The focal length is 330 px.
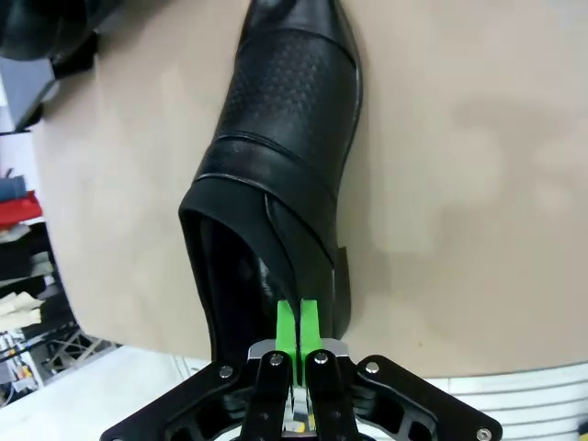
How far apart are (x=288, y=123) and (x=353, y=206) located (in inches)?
3.15

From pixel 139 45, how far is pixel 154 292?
0.27m

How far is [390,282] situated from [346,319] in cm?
4.2

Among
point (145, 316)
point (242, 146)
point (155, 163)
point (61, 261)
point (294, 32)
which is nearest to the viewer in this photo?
point (242, 146)

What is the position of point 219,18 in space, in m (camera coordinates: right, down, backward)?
(-0.061, -0.172, -0.235)

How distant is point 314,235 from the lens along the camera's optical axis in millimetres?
146

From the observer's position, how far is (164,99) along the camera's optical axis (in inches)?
11.11

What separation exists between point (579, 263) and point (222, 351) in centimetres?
22.3

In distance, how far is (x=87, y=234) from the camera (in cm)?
41.3

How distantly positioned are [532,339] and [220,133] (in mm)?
235

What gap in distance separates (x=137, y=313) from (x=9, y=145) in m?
5.01

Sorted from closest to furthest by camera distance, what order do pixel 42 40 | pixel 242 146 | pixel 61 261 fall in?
1. pixel 242 146
2. pixel 42 40
3. pixel 61 261

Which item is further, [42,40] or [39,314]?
[39,314]

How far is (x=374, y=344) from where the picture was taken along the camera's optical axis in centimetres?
23.4

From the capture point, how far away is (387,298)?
0.22m

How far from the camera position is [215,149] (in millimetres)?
164

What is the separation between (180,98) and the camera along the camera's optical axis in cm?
27.2

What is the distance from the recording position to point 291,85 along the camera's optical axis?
167 millimetres

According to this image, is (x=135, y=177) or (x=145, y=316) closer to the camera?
(x=135, y=177)

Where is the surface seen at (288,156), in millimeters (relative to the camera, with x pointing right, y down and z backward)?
(-2, -31, -147)

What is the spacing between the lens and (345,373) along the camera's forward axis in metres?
0.10

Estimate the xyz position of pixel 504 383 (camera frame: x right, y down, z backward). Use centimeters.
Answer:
(25.6, 19.0, -31.3)
